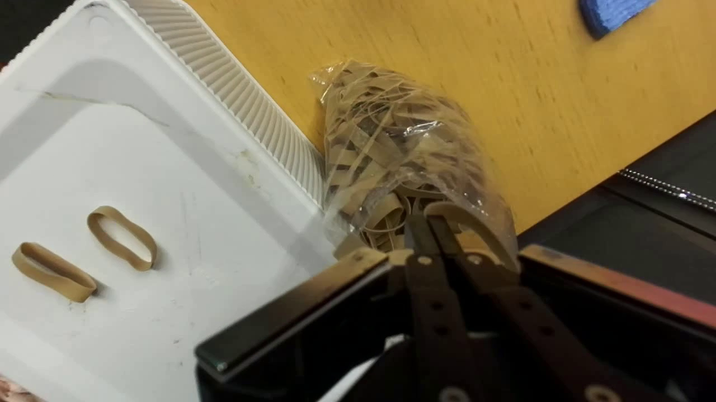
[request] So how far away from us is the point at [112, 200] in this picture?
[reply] About 281 millimetres
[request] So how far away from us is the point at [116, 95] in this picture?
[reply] About 255 millimetres
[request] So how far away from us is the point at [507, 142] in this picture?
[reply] About 476 millimetres
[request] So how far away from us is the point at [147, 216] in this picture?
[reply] About 289 millimetres
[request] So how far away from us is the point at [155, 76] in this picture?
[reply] About 251 millimetres
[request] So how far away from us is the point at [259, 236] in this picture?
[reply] About 304 millimetres
